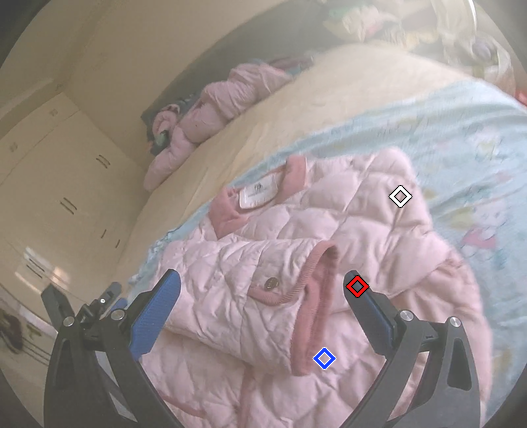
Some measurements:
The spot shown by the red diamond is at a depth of 91 millimetres.
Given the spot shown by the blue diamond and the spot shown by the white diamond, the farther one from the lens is the spot shown by the white diamond.
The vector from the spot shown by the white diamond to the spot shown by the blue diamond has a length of 198 millimetres.
